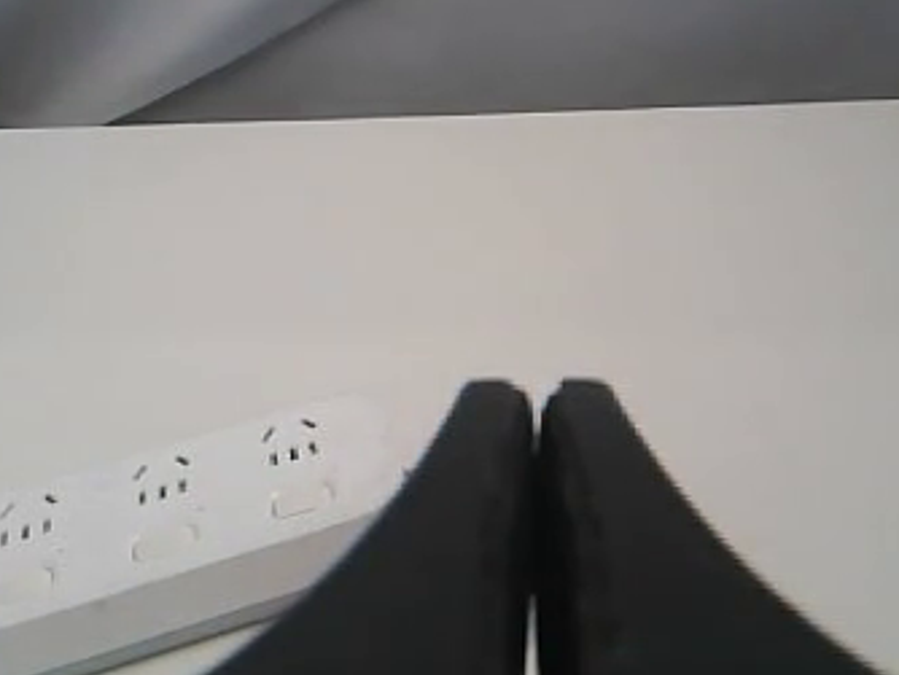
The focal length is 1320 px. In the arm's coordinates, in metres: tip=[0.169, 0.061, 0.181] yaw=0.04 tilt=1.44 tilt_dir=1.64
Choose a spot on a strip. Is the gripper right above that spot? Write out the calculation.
Strip: pixel (12, 566)
Going straight down, the gripper lands: below the picture
Gap right in the picture ≈ -0.182 m
Gap up in the picture ≈ 0.211 m
Picture right, in the arm's axes = (cos(yaw), sin(yaw)) = (cos(0.04), sin(0.04)) = (0.999, 0.040)
Picture up, in the arm's axes = (-sin(yaw), cos(yaw)) = (-0.040, 0.999)
Move = gap right × picture right + gap up × picture up = -0.182 × (0.999, 0.040) + 0.211 × (-0.040, 0.999) = (-0.190, 0.204) m
Target = tip + move = (0.169, 0.061) + (-0.190, 0.204) = (-0.021, 0.265) m
Distance to move = √((-0.190)² + 0.204²) = 0.279 m
Lined up (within 0.02 m)? 0.279 ≥ 0.02, so no
